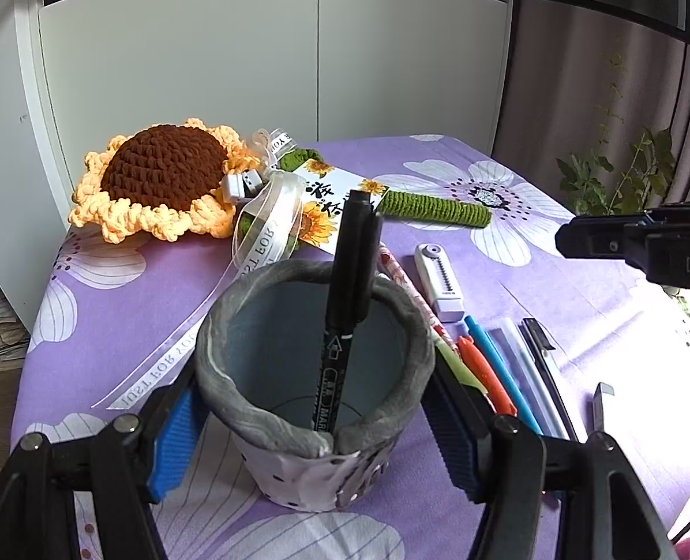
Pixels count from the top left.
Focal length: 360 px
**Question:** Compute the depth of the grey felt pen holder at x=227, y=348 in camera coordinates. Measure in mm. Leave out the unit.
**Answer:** 102

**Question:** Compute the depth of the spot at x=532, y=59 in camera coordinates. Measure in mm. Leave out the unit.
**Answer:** 726

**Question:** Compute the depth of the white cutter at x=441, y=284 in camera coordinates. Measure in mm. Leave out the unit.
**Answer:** 255

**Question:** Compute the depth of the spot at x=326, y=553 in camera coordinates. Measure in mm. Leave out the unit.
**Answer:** 127

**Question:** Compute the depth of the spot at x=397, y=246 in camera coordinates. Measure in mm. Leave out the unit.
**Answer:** 312

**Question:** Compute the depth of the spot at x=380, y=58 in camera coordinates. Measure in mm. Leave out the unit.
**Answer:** 642

